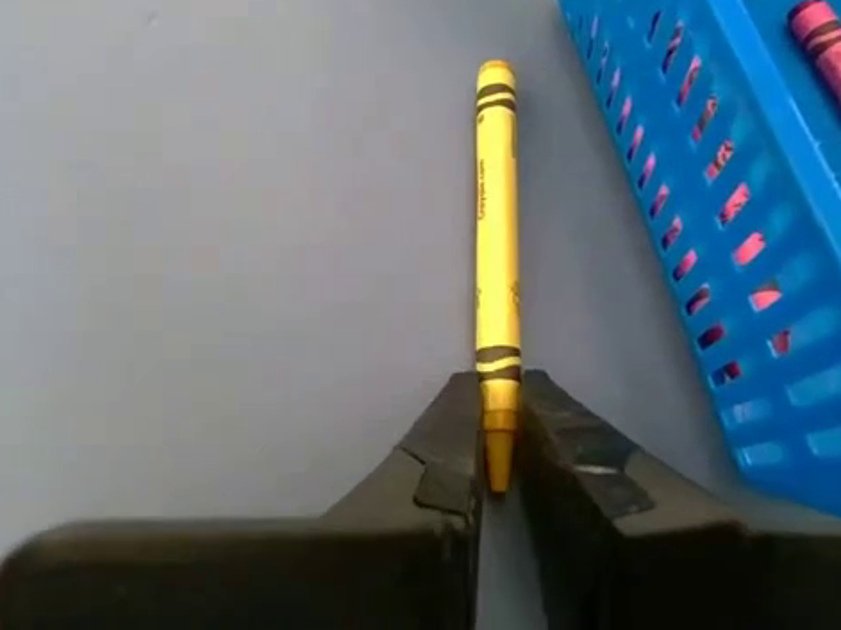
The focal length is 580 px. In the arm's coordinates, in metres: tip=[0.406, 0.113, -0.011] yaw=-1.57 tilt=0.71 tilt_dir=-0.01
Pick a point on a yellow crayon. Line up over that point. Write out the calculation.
Yellow crayon: at (495, 238)
Going straight down, the gripper lands at: (501, 404)
Gap right in the image ~ -0.001 m
Gap up in the image ~ 0.029 m
Image right, in the arm's axes = (cos(yaw), sin(yaw)) = (cos(-1.57), sin(-1.57)) = (0.001, -1.000)
Image up, in the arm's axes = (-sin(yaw), cos(yaw)) = (1.000, 0.001)
Move = gap right * image right + gap up * image up = -0.001 * (0.001, -1.000) + 0.029 * (1.000, 0.001) = (0.029, 0.001) m
Goal = tip + move = (0.406, 0.113) + (0.029, 0.001) = (0.435, 0.114) m
Length of the move = sqrt(0.029**2 + 0.001**2) = 0.029 m
Already lined up (within 0.02 m)? 0.029 >= 0.02, so no
